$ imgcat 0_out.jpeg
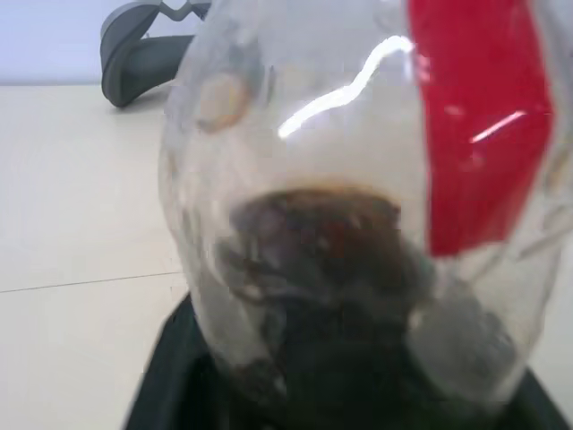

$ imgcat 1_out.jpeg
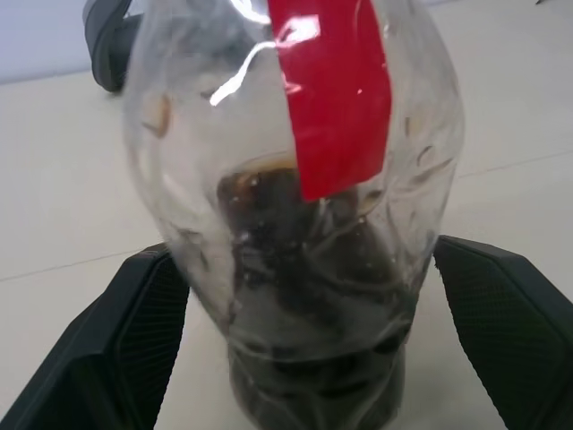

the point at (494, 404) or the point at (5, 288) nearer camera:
point at (494, 404)
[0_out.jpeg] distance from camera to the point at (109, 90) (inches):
13.5
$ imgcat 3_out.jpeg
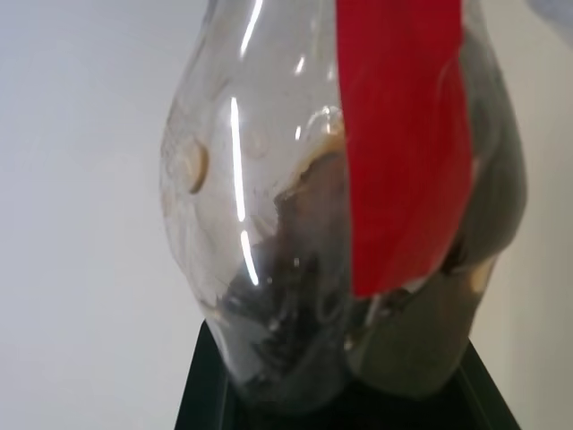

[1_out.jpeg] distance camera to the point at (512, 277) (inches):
2.7
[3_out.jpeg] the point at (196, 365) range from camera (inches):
2.5
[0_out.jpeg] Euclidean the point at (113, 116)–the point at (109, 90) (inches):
1.2
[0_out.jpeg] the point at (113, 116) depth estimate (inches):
13.1
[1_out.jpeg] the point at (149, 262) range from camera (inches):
2.9
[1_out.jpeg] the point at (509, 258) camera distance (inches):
2.9
